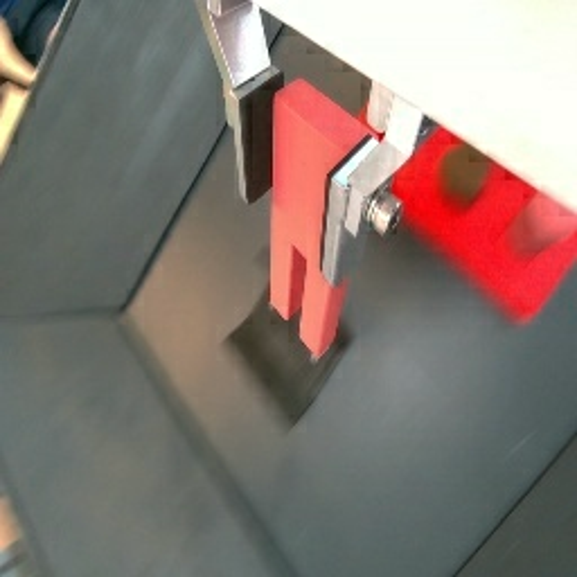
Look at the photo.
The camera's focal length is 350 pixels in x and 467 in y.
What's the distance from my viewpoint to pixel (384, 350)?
41.7 centimeters
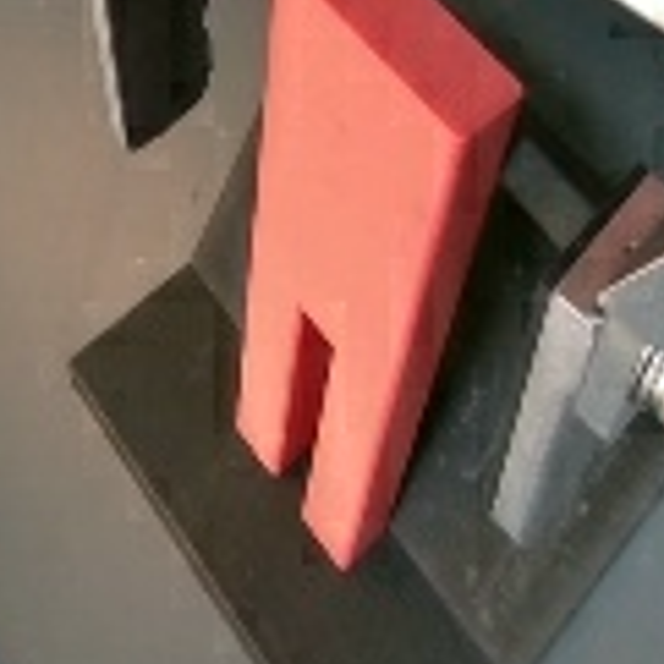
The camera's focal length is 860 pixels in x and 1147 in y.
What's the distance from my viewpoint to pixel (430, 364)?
16.4 centimeters
